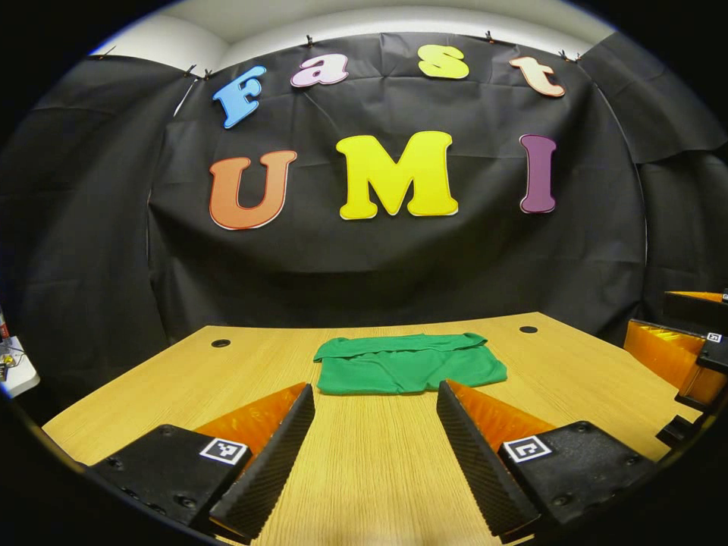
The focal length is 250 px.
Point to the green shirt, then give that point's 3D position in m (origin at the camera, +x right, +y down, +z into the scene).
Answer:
[409,365], at (0.087, 0.206, 0.437)

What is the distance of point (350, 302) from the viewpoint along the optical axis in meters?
0.733

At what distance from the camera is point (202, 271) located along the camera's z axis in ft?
2.388

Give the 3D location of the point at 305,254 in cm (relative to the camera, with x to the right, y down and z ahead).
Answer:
(-17.6, -6.3, 71.2)

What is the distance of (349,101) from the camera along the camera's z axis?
0.666m

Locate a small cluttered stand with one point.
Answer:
[6, 364]

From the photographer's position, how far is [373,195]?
699 millimetres

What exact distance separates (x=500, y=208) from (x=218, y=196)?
93.6 centimetres

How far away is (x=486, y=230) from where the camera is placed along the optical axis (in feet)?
2.212

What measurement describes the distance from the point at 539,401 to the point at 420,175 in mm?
701

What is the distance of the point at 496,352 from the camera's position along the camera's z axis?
45.0 cm

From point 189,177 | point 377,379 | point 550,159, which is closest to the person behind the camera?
point 377,379

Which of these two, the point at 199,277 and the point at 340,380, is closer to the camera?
the point at 340,380

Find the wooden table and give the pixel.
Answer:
(142, 394)

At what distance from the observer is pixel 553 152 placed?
1.883 ft

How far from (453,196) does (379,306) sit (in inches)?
17.46

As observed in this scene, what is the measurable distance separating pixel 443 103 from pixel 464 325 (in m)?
0.867

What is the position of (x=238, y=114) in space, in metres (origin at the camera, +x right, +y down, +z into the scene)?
(-0.523, -0.735, 0.690)

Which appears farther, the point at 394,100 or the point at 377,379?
the point at 394,100

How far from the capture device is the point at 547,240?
0.662 metres
